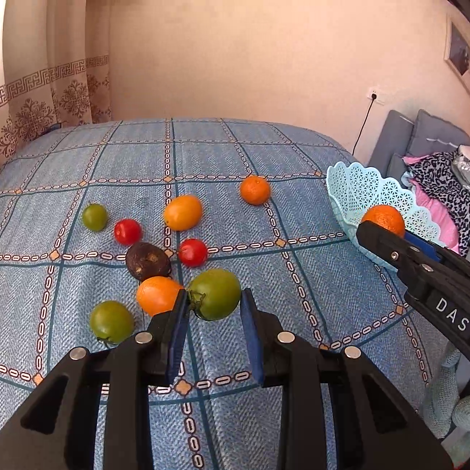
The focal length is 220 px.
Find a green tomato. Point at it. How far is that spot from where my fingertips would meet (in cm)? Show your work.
Where the fingertips would meet: pixel (214, 297), depth ≈ 13.1 cm
Green tomato: pixel (216, 291), depth ≈ 11.1 cm
Ahead = object depth - fingertip depth = 11.1 - 13.1 = -2.0 cm
Right of the fingertips ≈ 0.1 cm
Down from the fingertips ≈ -0.8 cm
Total distance = √(ahead² + right² + down²) = √((-2.0)² + 0.1² + (-0.8)²) = 2.2 cm
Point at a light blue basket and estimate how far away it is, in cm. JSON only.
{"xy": [356, 188], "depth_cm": 30.6}
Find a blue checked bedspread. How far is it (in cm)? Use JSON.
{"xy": [208, 415], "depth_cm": 12.8}
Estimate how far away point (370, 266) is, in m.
0.234
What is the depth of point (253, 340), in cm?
8.1
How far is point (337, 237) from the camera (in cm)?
26.2
